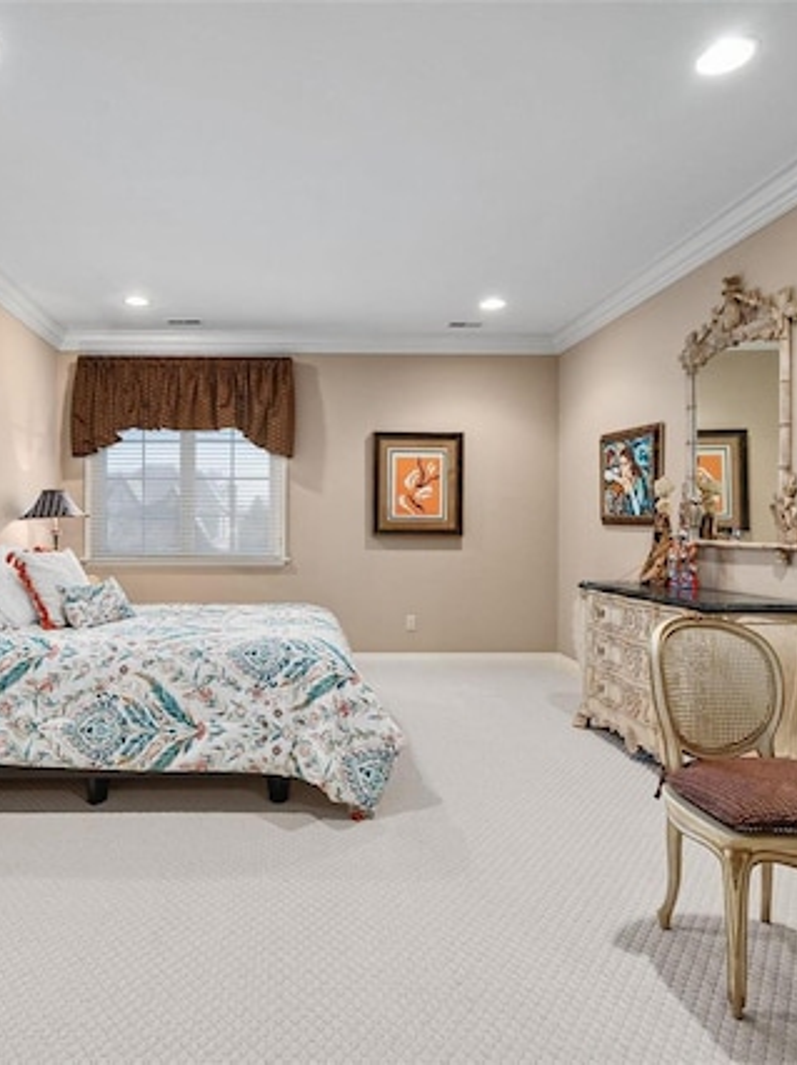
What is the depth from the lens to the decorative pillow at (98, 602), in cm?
357.7
